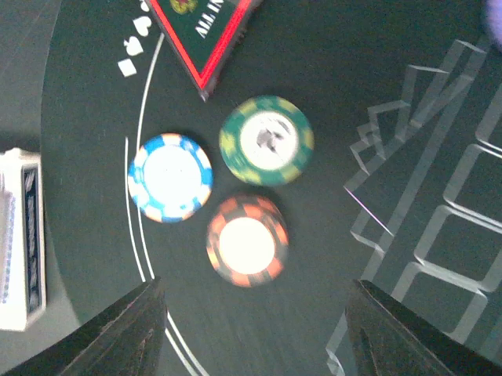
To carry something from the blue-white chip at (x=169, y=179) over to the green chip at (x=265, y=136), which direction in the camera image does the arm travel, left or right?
right
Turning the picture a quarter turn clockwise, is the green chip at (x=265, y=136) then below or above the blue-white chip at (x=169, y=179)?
below
